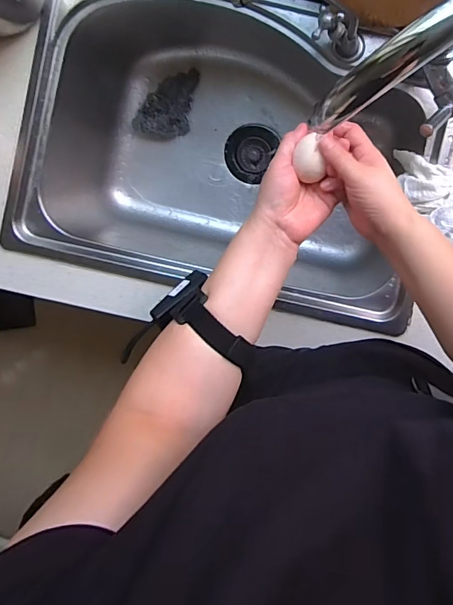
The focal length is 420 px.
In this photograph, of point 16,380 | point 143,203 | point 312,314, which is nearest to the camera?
point 312,314

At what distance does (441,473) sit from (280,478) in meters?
0.098

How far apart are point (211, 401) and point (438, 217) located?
14.43 inches

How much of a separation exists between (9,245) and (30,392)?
1344 millimetres

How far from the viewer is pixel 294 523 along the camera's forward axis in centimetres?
26.7

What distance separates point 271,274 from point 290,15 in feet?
1.159

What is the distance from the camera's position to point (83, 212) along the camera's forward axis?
73.4 centimetres

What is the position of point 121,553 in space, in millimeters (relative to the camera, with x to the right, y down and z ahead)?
(-46, 117, 266)

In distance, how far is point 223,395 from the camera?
433 millimetres

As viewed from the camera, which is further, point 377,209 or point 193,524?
point 377,209

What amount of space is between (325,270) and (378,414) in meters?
0.385

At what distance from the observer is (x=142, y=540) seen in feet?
0.881

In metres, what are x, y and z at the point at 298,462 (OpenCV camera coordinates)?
(0.051, 0.094, 0.298)

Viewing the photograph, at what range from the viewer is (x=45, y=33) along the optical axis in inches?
21.49

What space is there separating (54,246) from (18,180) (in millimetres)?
103

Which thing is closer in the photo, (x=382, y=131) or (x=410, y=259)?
(x=410, y=259)

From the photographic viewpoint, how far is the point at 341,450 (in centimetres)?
30.7

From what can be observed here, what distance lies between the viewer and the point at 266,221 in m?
0.418

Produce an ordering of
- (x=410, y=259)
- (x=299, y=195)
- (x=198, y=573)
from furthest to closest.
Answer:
(x=299, y=195), (x=410, y=259), (x=198, y=573)

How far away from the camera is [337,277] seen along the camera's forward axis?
0.674 metres

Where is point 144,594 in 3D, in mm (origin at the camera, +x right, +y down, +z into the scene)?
(-31, 124, 244)

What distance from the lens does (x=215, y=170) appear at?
29.95 inches
